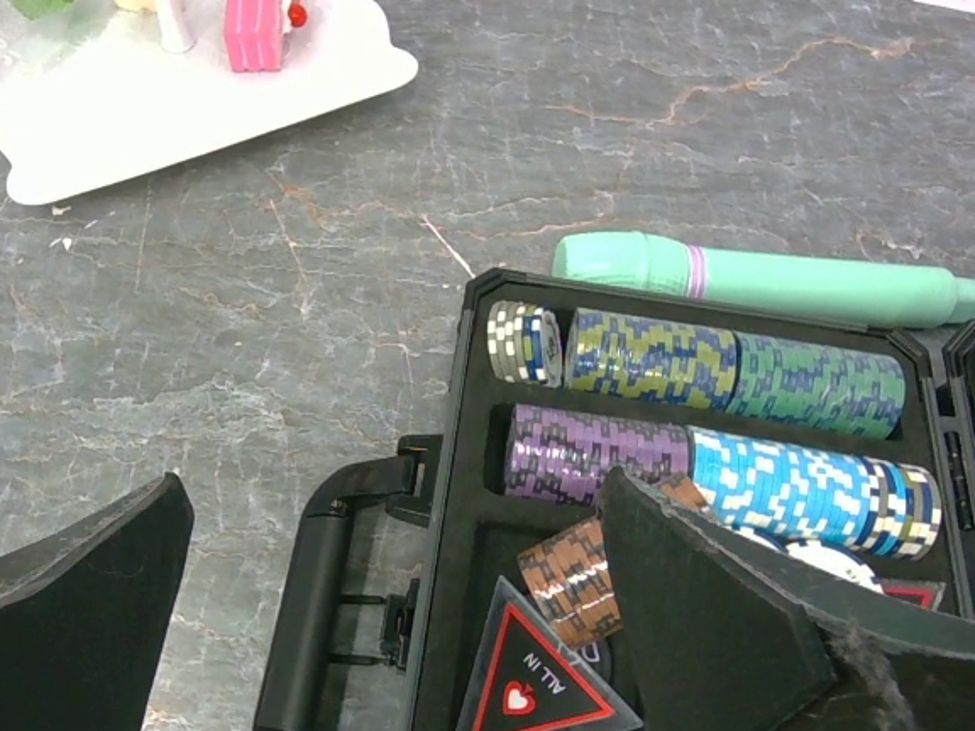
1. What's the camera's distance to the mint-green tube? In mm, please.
362 mm
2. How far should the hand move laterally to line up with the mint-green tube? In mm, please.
Right: 239 mm
